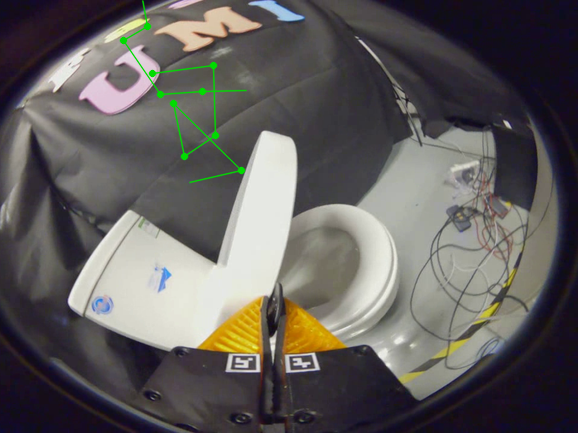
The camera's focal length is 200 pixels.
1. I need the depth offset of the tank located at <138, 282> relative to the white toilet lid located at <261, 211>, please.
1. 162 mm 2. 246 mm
1.
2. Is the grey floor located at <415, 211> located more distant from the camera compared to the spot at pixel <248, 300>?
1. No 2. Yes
2.
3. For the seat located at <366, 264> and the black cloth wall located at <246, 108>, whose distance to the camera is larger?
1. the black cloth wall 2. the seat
1.
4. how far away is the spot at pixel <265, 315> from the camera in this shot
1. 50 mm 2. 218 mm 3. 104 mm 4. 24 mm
3.
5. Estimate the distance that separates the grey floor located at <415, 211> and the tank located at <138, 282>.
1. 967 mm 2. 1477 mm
1.
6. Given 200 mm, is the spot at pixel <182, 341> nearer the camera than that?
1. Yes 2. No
2.
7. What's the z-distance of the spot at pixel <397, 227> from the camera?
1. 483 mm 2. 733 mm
2.
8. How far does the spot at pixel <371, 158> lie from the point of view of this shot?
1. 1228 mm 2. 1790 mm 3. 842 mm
3.
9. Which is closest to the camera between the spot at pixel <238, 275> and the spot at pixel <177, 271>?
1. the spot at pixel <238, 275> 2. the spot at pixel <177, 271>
1.
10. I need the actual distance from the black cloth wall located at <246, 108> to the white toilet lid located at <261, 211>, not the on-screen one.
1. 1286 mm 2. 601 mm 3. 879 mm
2.
